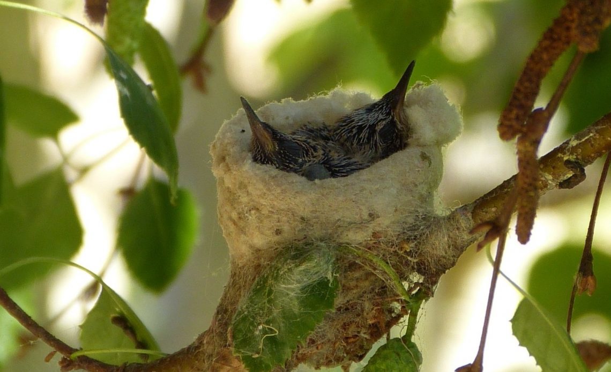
What depth would a depth sensor at the camera report for the surface at [465, 28] (cm)? Answer: The image puts the surface at [465, 28] at a depth of 22.2 centimetres.
How far away from the viewer does the nest cup sit (cm)? Answer: Relative to the camera, the nest cup sits at a depth of 17.4 centimetres.
Check whether the distance from the camera to the surface at [372, 187] exceeds 9.4 centimetres. Yes or no? Answer: yes
How far back from the lens is the surface at [356, 202] (cm)? Answer: The z-distance from the camera to the surface at [356, 202] is 17.4 centimetres.
